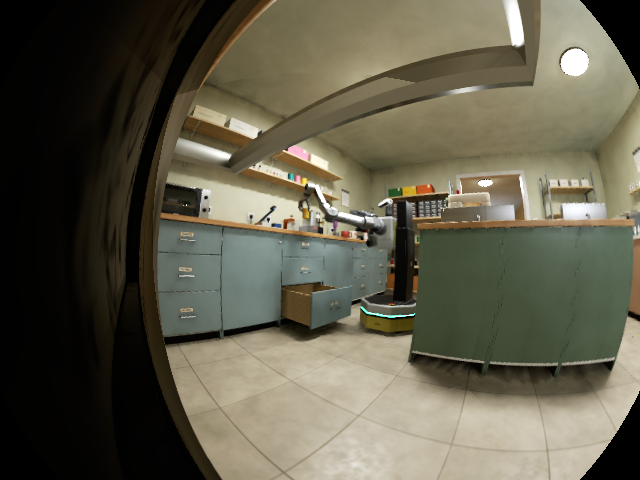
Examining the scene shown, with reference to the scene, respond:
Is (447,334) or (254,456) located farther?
(447,334)

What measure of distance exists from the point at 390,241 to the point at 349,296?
2.021 feet

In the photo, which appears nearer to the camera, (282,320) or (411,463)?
(411,463)

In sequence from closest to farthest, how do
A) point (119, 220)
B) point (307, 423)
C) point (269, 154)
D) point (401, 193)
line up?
point (269, 154) → point (119, 220) → point (307, 423) → point (401, 193)

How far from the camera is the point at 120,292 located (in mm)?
105

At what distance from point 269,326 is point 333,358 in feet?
2.374

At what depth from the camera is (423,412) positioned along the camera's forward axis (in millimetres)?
616

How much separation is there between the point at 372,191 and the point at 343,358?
3.663 m

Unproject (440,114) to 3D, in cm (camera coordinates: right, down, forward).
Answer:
(152.2, -158.6, 206.8)

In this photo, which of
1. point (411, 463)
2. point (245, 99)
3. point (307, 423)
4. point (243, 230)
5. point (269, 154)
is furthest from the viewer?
point (245, 99)

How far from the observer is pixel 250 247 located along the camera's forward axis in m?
1.537

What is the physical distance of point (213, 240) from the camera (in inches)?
51.68

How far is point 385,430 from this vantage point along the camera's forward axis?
1.798 ft

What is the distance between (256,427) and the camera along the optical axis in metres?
0.551

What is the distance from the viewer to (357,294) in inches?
105.37

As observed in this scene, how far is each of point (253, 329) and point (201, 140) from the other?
1.851 m

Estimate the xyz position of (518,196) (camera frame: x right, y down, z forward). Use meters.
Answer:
(5.842, -1.280, 4.250)

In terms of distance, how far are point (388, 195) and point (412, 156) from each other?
33.89 inches

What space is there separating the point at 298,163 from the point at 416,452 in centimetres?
284.5

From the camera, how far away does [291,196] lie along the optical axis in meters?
2.677

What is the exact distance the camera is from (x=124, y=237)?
0.460ft

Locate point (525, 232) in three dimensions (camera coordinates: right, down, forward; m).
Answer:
(1.056, -0.039, 0.733)
